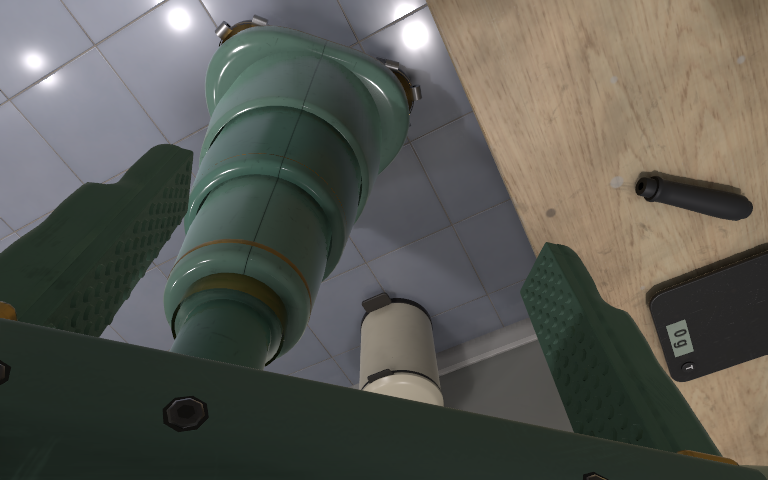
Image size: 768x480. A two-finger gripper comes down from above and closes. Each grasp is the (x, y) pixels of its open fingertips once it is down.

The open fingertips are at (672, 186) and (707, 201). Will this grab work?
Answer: No

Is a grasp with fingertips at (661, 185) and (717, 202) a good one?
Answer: No

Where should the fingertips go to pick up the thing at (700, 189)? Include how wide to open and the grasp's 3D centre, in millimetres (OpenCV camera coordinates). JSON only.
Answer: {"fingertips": [[679, 213], [701, 174]], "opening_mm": 49, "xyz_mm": [342, -51, 574]}

